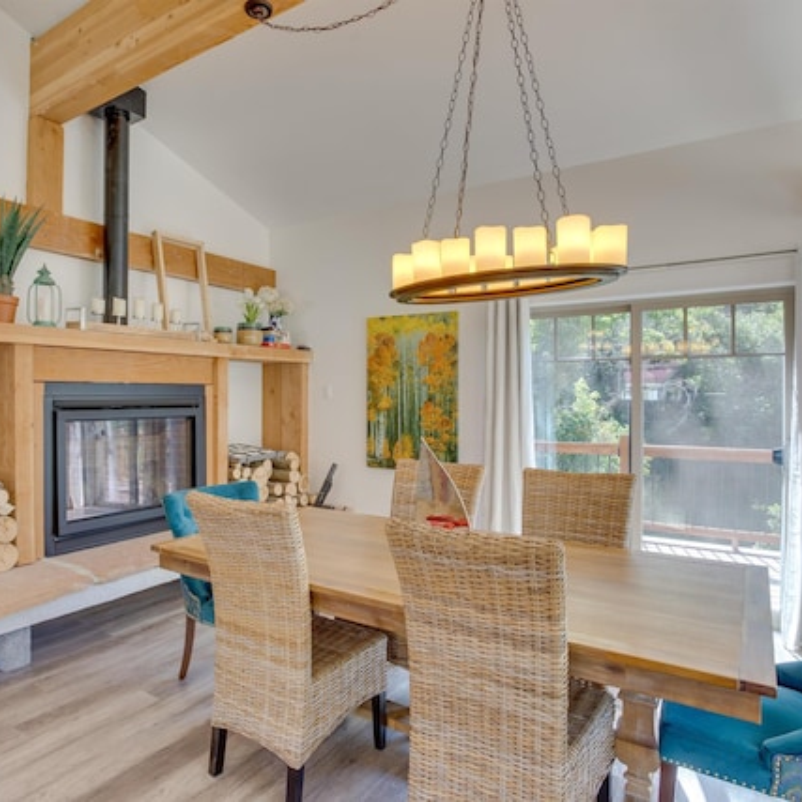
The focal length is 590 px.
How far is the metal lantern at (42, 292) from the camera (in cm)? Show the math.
Endpoints: (43, 264), (43, 326)
Actual size: about 35.7 cm
Apparent size = 326 - 264 = 62 px
Depth = focal length * actual size / apparent size = 590 * 35.7 / 62 = 339.7 cm
